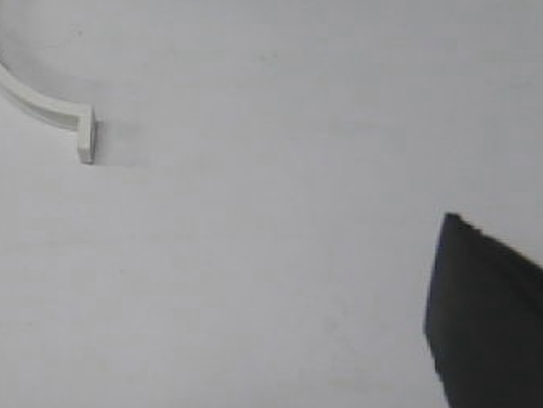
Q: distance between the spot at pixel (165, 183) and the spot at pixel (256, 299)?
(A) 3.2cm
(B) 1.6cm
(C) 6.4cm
(C)
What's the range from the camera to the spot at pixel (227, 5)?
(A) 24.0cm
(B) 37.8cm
(B)
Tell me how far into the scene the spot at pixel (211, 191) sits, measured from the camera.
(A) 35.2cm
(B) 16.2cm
(A)
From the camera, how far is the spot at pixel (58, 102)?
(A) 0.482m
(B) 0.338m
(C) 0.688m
(B)
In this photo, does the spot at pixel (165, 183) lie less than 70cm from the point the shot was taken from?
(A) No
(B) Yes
(B)
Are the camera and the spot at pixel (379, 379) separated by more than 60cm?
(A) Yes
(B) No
(B)
